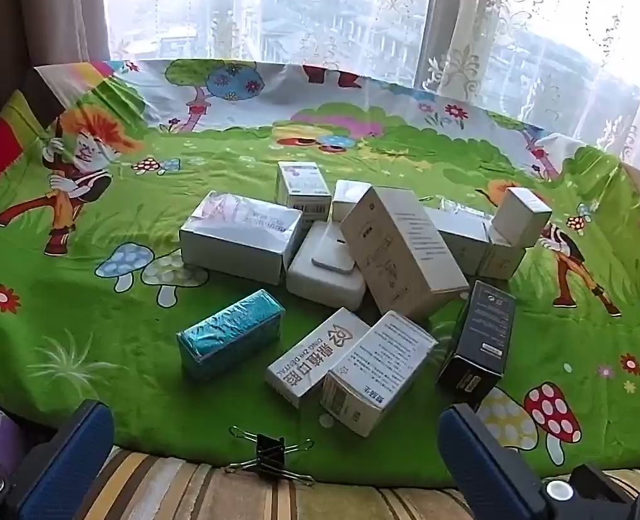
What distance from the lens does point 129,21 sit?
56.2 centimetres

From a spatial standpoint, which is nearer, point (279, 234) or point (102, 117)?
point (279, 234)

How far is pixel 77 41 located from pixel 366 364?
0.60 metres

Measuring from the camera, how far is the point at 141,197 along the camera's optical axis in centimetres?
39.0

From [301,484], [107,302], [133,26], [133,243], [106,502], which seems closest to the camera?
[106,502]

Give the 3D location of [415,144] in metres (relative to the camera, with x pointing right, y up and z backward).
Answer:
(0.150, 0.179, -0.576)

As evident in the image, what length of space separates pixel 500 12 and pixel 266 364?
0.75 meters

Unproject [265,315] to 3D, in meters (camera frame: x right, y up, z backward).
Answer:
(-0.035, -0.037, -0.252)

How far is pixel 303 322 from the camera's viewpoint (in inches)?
11.46

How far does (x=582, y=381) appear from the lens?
28.2 centimetres

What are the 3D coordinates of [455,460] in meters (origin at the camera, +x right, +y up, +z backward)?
(0.038, -0.053, -0.091)

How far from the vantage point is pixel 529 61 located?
2.043ft

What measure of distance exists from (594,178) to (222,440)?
0.62 m

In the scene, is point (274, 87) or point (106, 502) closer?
point (106, 502)

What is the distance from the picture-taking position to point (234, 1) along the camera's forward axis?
22.76 inches

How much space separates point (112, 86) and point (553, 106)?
0.79 meters

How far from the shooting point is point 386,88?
65.1 centimetres

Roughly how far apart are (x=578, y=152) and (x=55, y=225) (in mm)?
756

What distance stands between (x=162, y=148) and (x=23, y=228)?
0.740 feet

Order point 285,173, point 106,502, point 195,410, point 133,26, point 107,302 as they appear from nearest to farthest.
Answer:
1. point 106,502
2. point 195,410
3. point 107,302
4. point 285,173
5. point 133,26

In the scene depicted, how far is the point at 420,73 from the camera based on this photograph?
2.318ft

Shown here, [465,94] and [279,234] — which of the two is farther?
[465,94]

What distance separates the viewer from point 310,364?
0.24 meters
